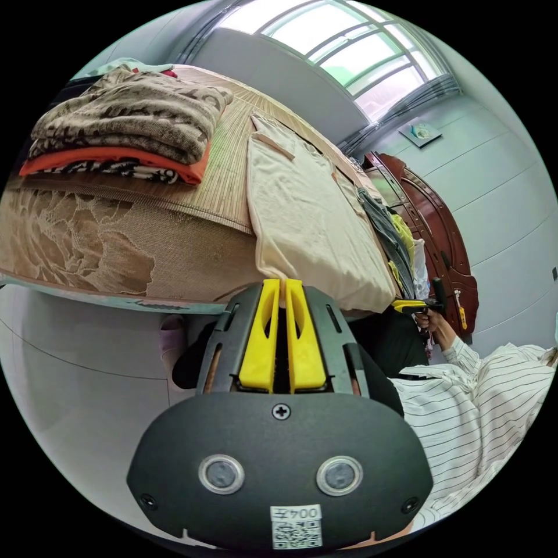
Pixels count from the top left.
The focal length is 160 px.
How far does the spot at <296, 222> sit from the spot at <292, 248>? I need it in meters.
0.065

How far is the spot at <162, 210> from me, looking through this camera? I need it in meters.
0.145

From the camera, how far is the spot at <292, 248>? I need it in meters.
0.250

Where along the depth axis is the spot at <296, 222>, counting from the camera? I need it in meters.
0.283

